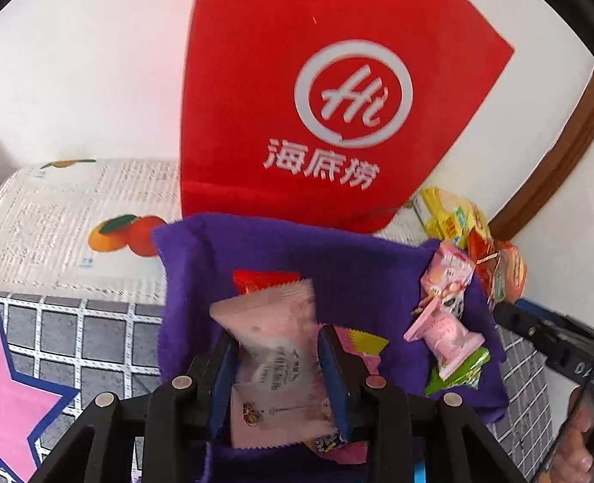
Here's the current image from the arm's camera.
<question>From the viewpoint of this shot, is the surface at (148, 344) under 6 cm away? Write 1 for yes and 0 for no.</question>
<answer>0</answer>
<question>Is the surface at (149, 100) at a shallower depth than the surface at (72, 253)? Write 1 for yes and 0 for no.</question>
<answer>0</answer>
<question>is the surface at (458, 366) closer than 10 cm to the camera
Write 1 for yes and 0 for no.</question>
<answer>0</answer>
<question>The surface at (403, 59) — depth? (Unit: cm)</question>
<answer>13.3 cm.</answer>
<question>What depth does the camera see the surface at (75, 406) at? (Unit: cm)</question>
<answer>10.6 cm.</answer>
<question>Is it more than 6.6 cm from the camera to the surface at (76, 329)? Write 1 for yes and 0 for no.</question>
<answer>1</answer>
